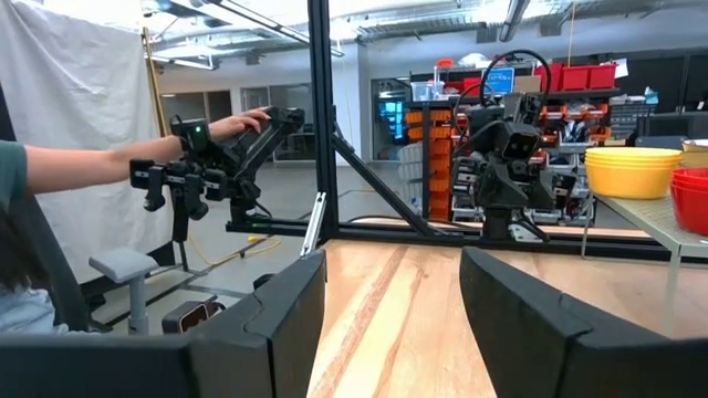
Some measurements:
tool tip to the red bowl at (689, 198) (inches) = 16.3
